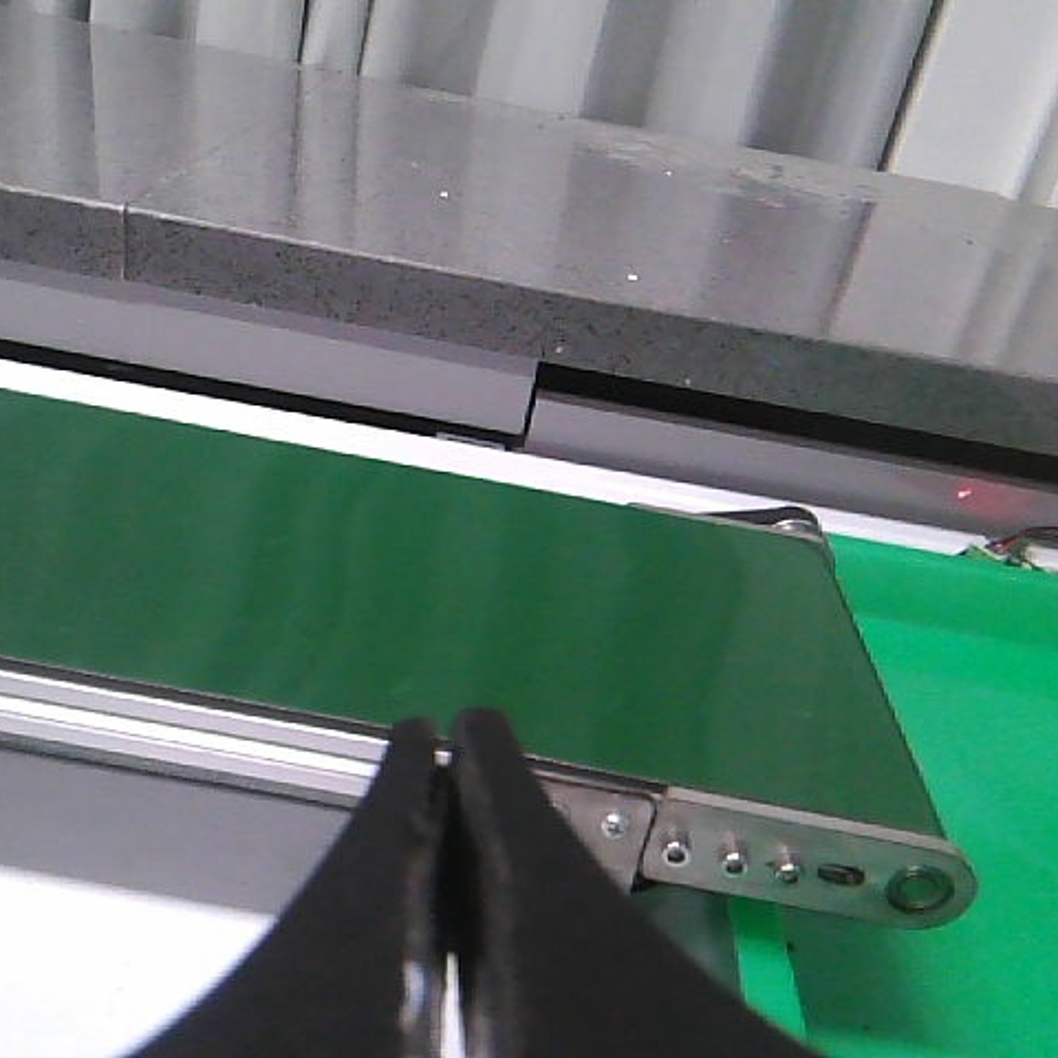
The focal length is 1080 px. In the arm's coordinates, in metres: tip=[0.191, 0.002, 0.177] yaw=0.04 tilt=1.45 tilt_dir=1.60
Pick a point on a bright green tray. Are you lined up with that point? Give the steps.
Bright green tray: at (999, 728)
Where the gripper would land if lowered straight down: below the picture
Gap right in the picture: about 0.245 m
Gap up in the picture: about 0.266 m
Picture right, in the arm's axes = (cos(yaw), sin(yaw)) = (cos(0.04), sin(0.04)) = (0.999, 0.040)
Picture up, in the arm's axes = (-sin(yaw), cos(yaw)) = (-0.040, 0.999)
Move = gap right * picture right + gap up * picture up = 0.245 * (0.999, 0.040) + 0.266 * (-0.040, 0.999) = (0.234, 0.276) m
Goal = tip + move = (0.191, 0.002) + (0.234, 0.276) = (0.425, 0.278) m
Distance to move = sqrt(0.234^2 + 0.276^2) = 0.362 m
Lined up (within 0.02 m)? 0.362 >= 0.02, so no
